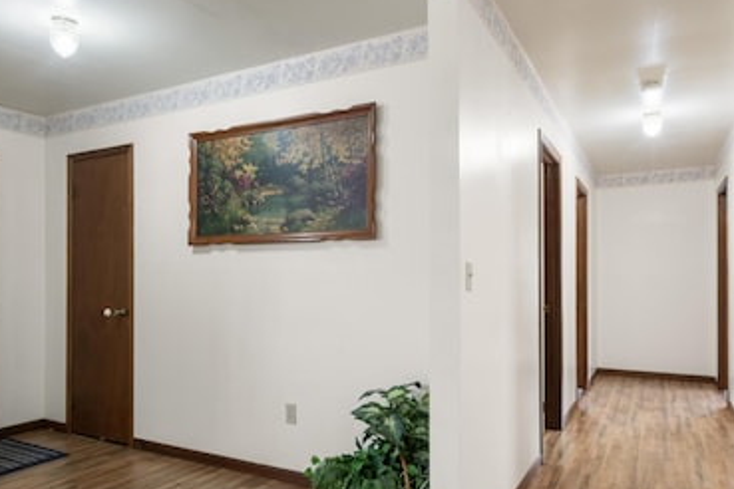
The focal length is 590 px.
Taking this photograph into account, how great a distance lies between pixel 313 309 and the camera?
3.36 metres

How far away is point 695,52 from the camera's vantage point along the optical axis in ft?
11.0

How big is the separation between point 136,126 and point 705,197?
5.94m

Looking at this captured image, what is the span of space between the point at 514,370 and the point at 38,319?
11.8ft

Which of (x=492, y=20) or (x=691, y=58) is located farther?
(x=691, y=58)

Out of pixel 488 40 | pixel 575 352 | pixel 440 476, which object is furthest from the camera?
pixel 575 352

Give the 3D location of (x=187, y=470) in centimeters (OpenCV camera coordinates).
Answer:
(-110, 139, 356)

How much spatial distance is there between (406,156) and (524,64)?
34.6 inches

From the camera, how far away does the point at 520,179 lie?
130 inches

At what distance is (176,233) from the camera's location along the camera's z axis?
3.88m

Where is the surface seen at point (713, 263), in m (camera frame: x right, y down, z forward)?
(3.81, 0.22, 6.63)

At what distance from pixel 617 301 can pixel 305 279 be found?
198 inches

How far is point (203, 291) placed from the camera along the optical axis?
3.74 metres

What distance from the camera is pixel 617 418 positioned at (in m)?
4.94

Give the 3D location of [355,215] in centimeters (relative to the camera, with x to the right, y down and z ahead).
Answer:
(-7, -15, 321)

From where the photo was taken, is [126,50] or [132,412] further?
[132,412]

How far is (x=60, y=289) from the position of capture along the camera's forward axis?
14.6 ft

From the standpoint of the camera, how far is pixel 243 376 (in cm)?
356

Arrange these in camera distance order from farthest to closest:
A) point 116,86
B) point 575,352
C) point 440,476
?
1. point 575,352
2. point 116,86
3. point 440,476

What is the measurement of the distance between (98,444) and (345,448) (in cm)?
201

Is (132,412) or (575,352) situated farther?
(575,352)

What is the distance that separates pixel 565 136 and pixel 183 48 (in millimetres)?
3050

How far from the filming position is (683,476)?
3494 millimetres
